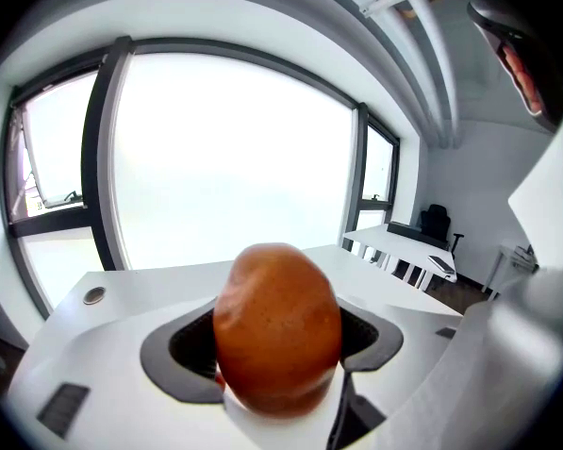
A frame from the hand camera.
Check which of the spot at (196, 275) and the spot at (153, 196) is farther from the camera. the spot at (153, 196)
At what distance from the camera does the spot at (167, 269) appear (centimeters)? 31.5 cm
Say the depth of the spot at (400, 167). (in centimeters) 140.7 cm
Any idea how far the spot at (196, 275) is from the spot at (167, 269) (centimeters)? 9.6 cm
